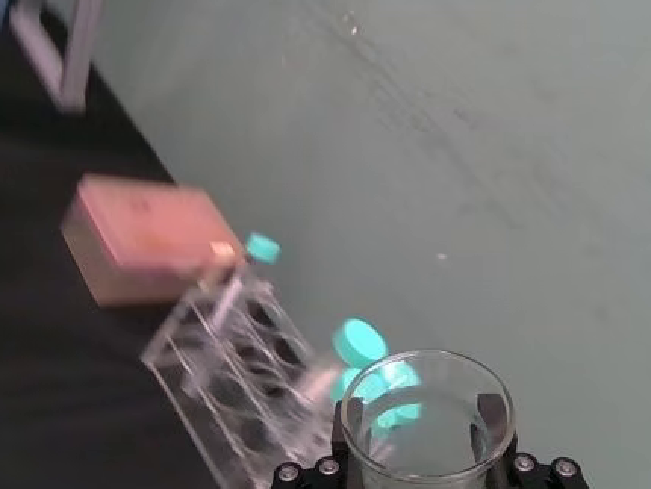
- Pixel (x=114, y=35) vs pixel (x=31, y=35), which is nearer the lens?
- pixel (x=31, y=35)
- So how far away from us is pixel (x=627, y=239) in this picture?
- 623 millimetres
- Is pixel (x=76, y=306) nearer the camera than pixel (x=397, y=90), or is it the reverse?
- pixel (x=76, y=306)
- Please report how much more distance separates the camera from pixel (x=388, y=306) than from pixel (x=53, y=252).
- 300 millimetres
